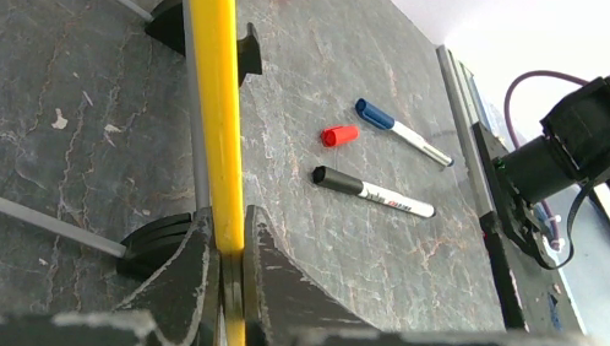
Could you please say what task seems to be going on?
The gripper seems to be holding or moving a long, thin object, though the exact goal isn't clear.
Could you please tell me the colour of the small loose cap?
The small loose cap is red.
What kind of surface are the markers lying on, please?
They are lying on a grey, stone-patterned surface with darker, crack-like lines.
distance point [604, 259] and the yellow strip at [210, 38]
Approx. 34.4 in
